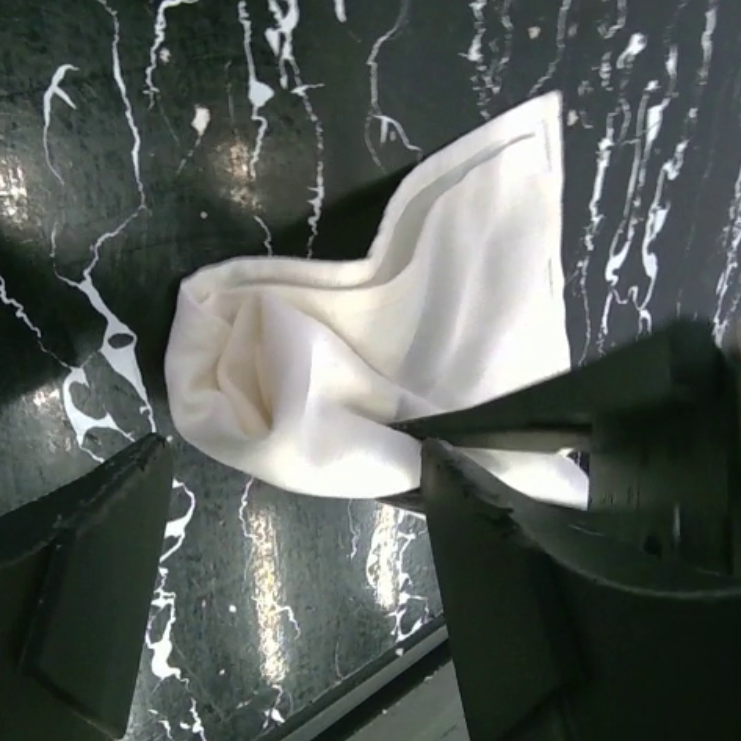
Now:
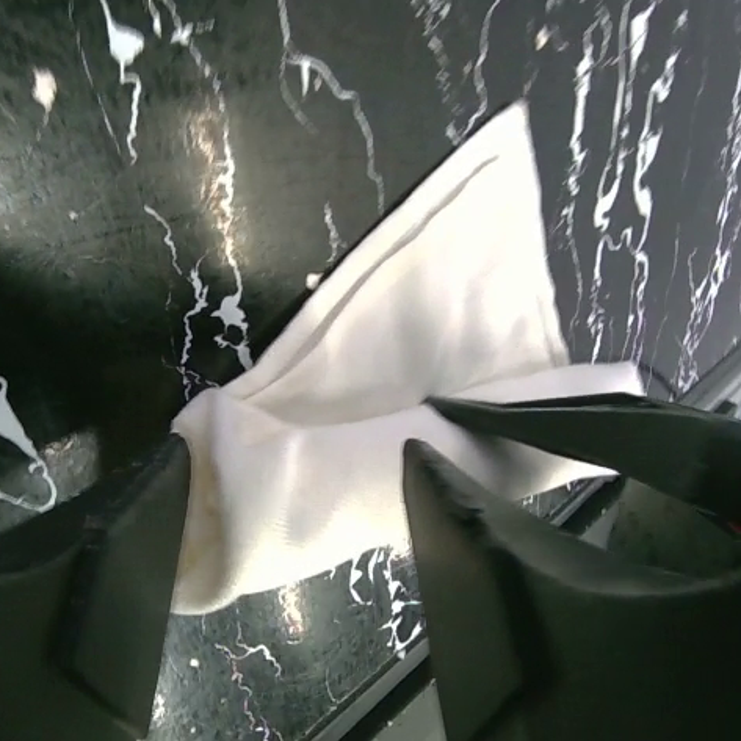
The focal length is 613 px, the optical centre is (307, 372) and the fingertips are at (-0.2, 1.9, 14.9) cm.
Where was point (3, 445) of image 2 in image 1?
[126, 387]
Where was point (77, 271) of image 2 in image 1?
[200, 258]
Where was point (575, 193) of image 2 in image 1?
[590, 249]
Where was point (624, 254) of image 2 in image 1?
[630, 309]
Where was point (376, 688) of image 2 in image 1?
[375, 679]
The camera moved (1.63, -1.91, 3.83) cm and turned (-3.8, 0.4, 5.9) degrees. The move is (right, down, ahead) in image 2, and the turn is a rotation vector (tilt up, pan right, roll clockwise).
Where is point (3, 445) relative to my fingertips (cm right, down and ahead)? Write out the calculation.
Same point in image 1: (126, 387)
Lens distortion: small
Without the rotation = (126, 387) rotated by (3.8, -0.4, -5.9) degrees = (122, 365)
Parallax in x = 122 - 3 = 119 px
Pixels from centre = 122 - 307 = -185 px
Depth = (focal length · move right - pixels from centre · move ahead) / parallax = (613 · 1.63 - (-185) · 3.83) / 119 = (999.19 - (-708.55)) / 119 = 1707.74 / 119 = 14.4 cm
Right of the camera = (x - centre x) · depth / focal length = (3 - 307) · 14.4 / 613 = -7.1 cm
Down from the camera = (y - centre y) · depth / focal length = (445 - 372) · 14.4 / 613 = 1.7 cm
Offset = (right, down, depth) - fingertips = (-7.1, 1.7, 14.4) - (-0.2, 1.9, 14.9) = (-6.9, -0.2, -0.5) cm
Between the fingers? no
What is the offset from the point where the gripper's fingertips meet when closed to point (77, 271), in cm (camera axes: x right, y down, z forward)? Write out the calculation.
Same point in image 1: (200, 258)
Lens distortion: small
Without the rotation = (200, 258) rotated by (3.8, -0.4, -5.9) degrees = (181, 227)
Parallax in x = 181 - 77 = 104 px
Pixels from centre = 181 - 307 = -126 px
Depth = (focal length · move right - pixels from centre · move ahead) / parallax = (613 · 1.63 - (-126) · 3.83) / 104 = (999.19 - (-482.58)) / 104 = 1481.77 / 104 = 14.2 cm
Right of the camera = (x - centre x) · depth / focal length = (77 - 307) · 14.2 / 613 = -5.3 cm
Down from the camera = (y - centre y) · depth / focal length = (271 - 372) · 14.2 / 613 = -2.3 cm
Offset = (right, down, depth) - fingertips = (-5.3, -2.3, 14.2) - (-0.2, 1.9, 14.9) = (-5.1, -4.2, -0.7) cm
Between the fingers? no
